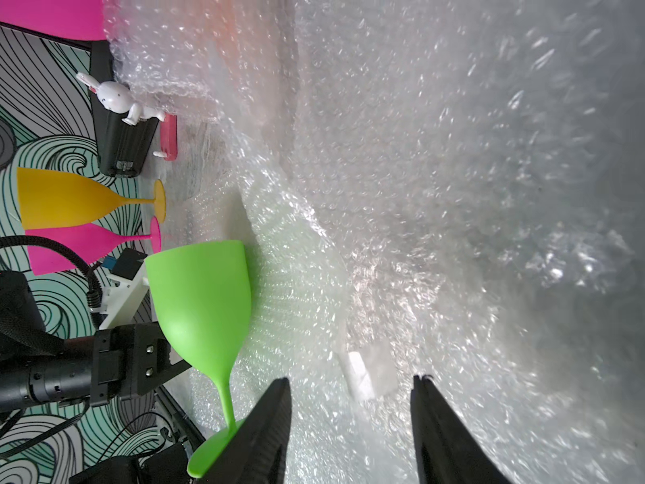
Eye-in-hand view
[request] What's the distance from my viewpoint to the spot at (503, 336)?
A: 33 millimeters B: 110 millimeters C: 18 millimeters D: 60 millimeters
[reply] B
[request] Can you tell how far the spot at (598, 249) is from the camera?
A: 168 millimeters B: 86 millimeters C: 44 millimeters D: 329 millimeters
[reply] B
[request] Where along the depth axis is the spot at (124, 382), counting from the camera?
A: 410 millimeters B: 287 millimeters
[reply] B
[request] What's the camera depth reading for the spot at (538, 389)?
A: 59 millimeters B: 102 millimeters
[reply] B
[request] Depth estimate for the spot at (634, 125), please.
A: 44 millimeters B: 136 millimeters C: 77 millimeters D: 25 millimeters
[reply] C
